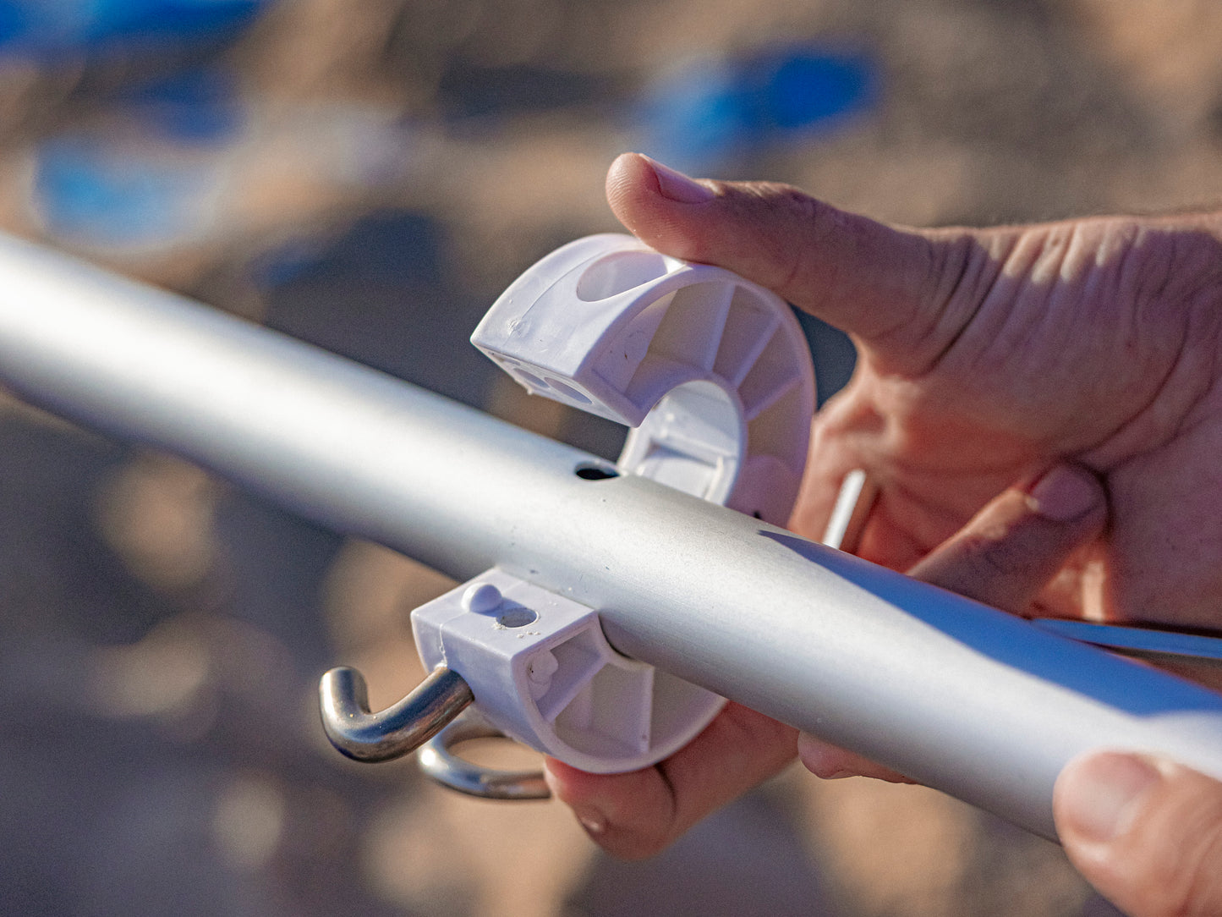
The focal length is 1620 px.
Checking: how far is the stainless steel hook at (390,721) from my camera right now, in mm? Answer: I'd say 289 mm.
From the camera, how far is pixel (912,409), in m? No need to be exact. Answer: I'd estimate 0.42 m.
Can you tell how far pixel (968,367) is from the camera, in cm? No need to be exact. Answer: That's 39 cm.
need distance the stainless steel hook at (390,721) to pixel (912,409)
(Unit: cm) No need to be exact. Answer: The distance is about 18 cm.
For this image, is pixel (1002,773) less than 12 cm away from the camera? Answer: no
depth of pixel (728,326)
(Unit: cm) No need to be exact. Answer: It's 34 cm away.
